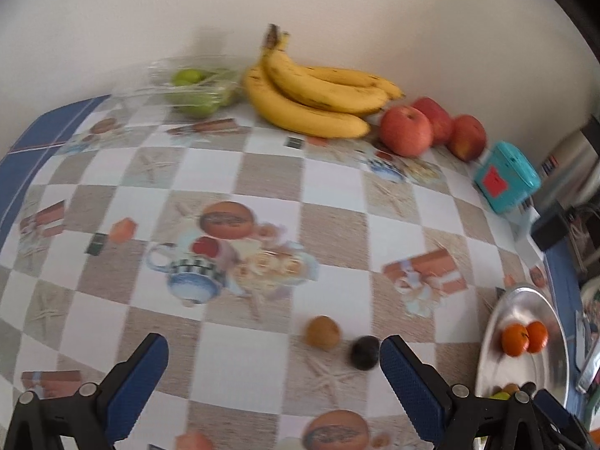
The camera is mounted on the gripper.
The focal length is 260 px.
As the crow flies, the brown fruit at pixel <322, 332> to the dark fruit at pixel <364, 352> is 35 mm.
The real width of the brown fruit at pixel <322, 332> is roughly 28 mm.
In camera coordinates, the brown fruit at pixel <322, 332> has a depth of 171 mm.
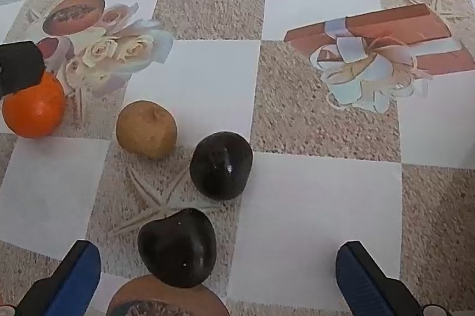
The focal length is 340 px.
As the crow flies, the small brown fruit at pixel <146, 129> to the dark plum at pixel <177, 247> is 50 mm.
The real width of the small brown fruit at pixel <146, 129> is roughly 27 mm.
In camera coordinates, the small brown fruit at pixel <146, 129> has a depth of 135 mm.
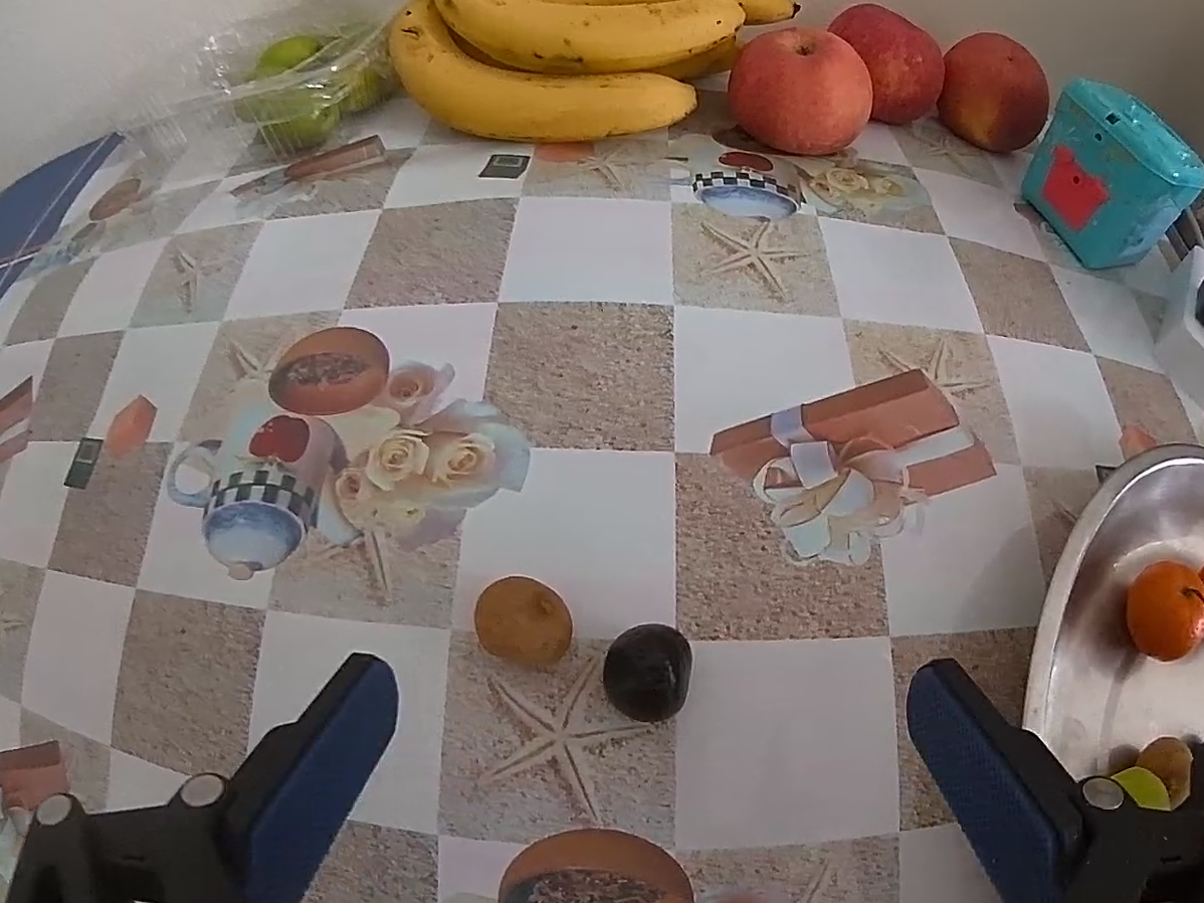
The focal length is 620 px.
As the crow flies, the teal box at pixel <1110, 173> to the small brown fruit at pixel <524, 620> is 336 mm.
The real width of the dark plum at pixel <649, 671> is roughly 23 mm.
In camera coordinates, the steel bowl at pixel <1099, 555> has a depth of 180 mm.
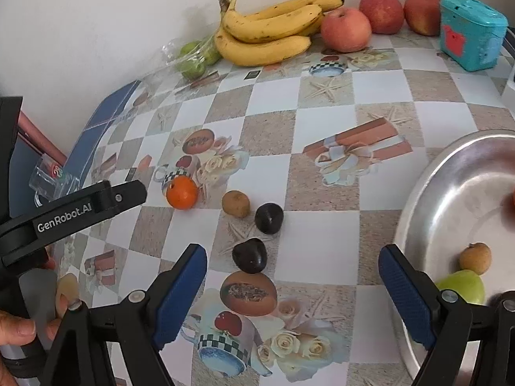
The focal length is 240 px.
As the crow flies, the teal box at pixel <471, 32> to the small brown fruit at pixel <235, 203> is 335 mm.
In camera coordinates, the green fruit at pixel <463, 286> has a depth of 116 mm.
